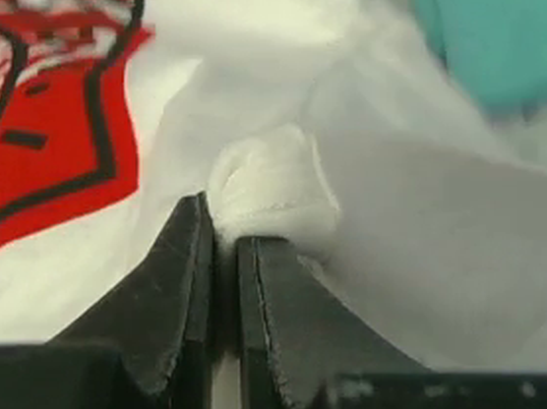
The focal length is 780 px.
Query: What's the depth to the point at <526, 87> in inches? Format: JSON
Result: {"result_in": 17}
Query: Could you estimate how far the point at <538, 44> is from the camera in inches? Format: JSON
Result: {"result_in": 17}
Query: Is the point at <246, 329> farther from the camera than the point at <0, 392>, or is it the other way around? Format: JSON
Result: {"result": "point at <246, 329>"}
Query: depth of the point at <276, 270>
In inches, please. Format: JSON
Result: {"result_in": 4}
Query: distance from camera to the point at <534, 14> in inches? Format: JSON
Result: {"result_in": 17}
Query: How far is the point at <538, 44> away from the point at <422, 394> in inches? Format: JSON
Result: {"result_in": 17}
